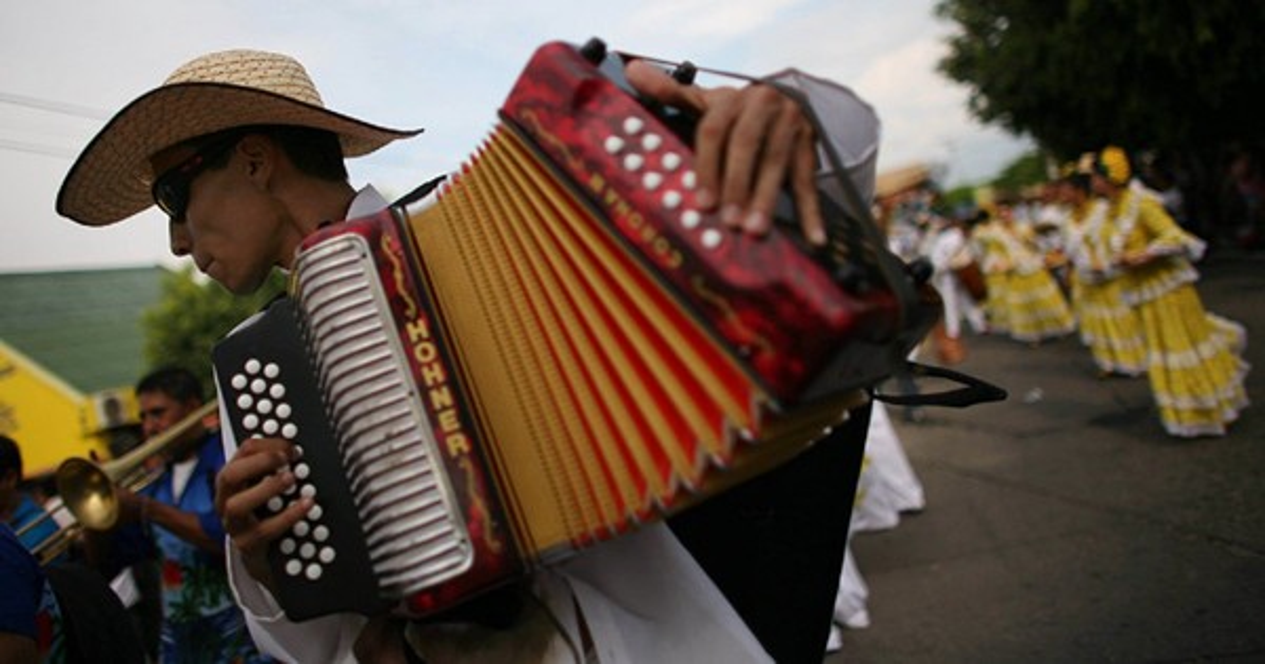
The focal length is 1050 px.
Q: Checking: how far is the accordion at pixel <545, 359> from my camera right now? [m]
A: 0.770
Q: In this image, which is closer: the accordion grille or the sunglasses?
A: accordion grille
Q: From the straw hat at pixel <201, 114>, how far is the accordion grille at pixel <380, 420>? [m]
A: 0.379
Q: Depth of the accordion button board at pixel <317, 469> from the viewer? [m]
A: 0.809
Q: Along the camera's viewing axis, how much farther is the straw hat at pixel <201, 114> than pixel <308, 281>? [m]
A: 0.166
Q: Which is nearer to the camera, would you say: pixel <209, 218> or pixel <477, 207>?
A: pixel <477, 207>
Q: Distance of pixel <357, 506> from the lens? [m]
A: 0.791
